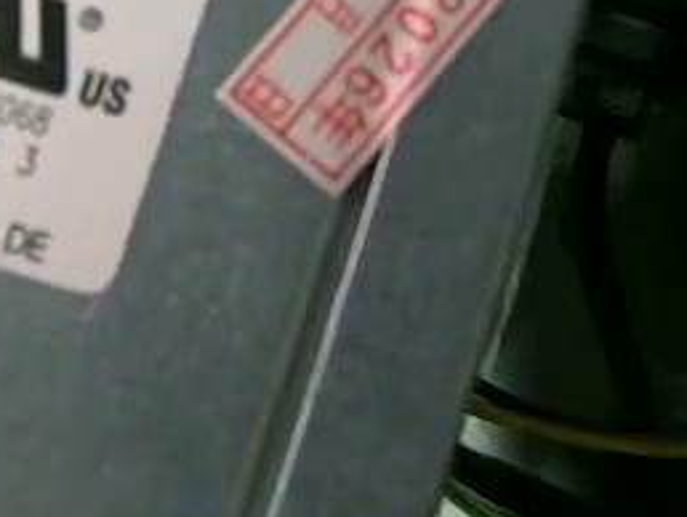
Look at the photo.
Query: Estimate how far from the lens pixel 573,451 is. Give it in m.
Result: About 0.203 m.
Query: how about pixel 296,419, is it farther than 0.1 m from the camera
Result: No.
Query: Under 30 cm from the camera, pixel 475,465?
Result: Yes.
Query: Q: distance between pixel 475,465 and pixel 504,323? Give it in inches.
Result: About 1.1 in.
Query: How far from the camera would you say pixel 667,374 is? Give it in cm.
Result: About 20.8 cm.
